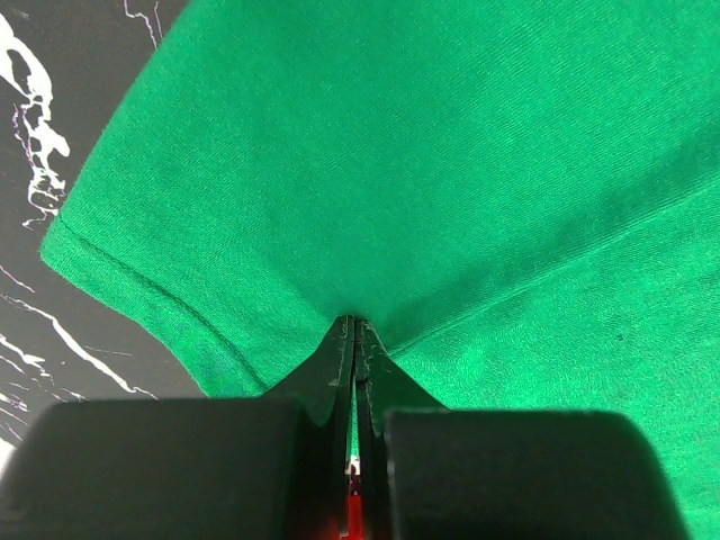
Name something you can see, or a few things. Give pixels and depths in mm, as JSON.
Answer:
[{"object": "cloth", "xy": [426, 169], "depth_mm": 110}]

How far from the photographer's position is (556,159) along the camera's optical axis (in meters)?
0.103

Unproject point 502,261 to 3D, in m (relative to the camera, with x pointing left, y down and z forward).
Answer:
(-0.039, -0.003, 0.122)

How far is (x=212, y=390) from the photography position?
6.90 inches

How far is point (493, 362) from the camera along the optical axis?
14.5 cm

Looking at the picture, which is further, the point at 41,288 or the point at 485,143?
the point at 41,288

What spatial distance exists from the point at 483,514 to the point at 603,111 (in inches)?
3.74

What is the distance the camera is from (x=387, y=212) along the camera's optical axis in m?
0.119

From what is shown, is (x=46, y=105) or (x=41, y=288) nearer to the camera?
(x=46, y=105)

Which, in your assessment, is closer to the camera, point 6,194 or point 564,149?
point 564,149

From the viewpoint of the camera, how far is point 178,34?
0.103 meters

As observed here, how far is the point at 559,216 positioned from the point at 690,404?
0.081 m

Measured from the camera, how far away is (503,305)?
12.9 centimetres

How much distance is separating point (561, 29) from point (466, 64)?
0.063 feet

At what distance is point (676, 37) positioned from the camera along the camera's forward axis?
0.084 m

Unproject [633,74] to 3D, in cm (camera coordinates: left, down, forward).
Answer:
(-5.6, -4.1, 8.9)

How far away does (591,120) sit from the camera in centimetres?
9.6

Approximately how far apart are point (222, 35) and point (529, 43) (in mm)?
67
